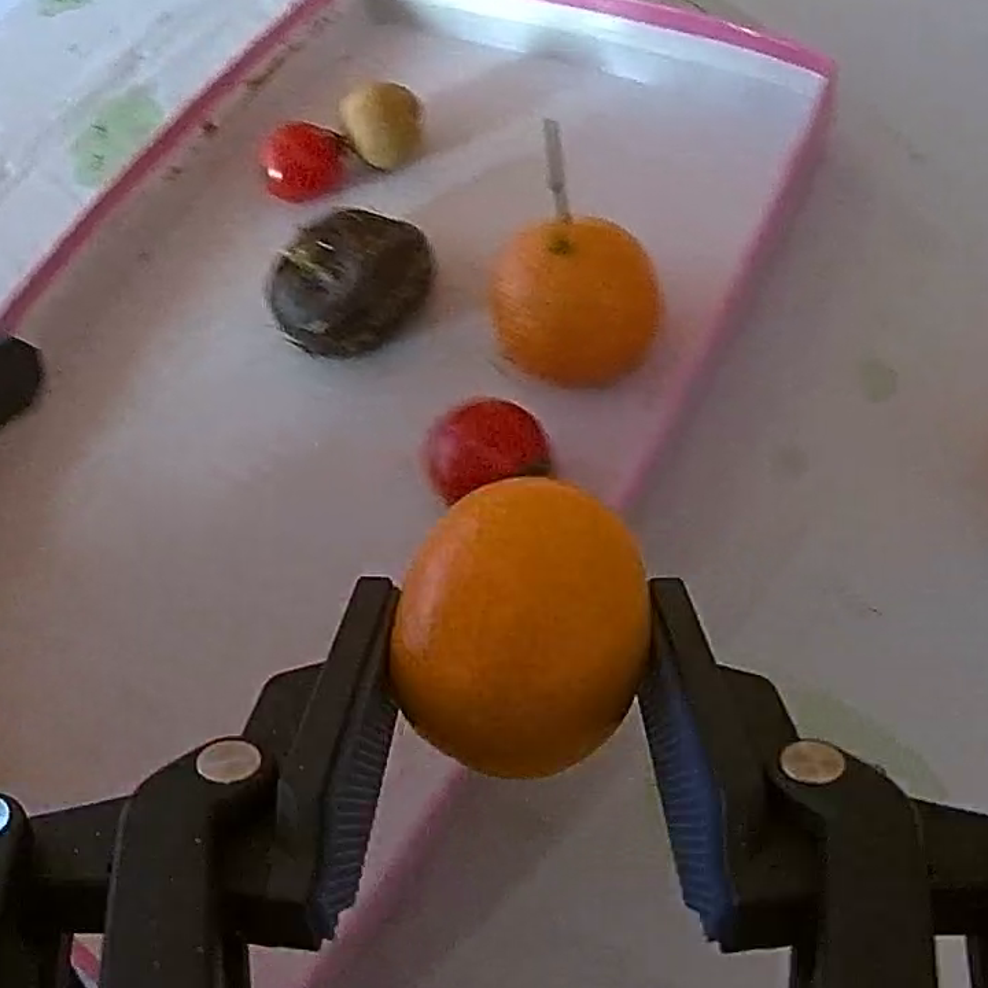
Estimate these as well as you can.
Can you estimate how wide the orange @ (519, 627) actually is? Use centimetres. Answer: Roughly 3 centimetres
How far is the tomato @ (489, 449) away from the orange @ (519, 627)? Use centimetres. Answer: Roughly 9 centimetres
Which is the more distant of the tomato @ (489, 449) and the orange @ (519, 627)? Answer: The tomato
